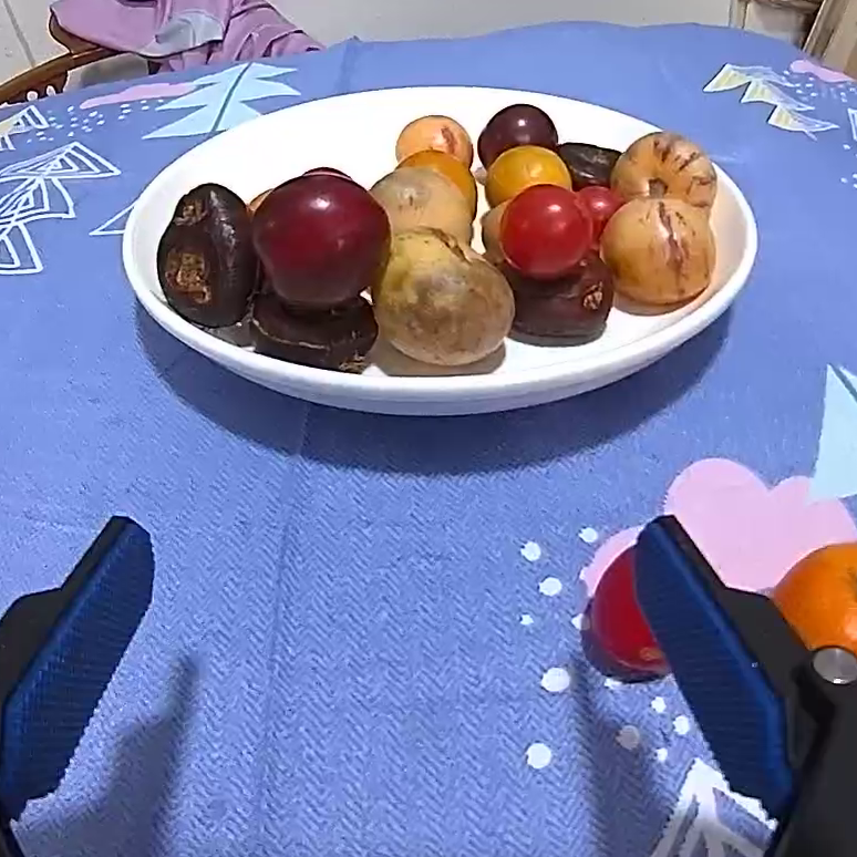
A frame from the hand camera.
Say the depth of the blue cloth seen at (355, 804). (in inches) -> Approximately 4.9 inches.
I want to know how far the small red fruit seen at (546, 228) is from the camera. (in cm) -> Approximately 20.4 centimetres.
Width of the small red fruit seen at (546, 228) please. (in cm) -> Approximately 3.0 centimetres.
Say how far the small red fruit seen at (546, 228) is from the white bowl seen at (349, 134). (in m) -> Approximately 0.182 metres.
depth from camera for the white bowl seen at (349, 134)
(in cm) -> Approximately 35.3 centimetres.
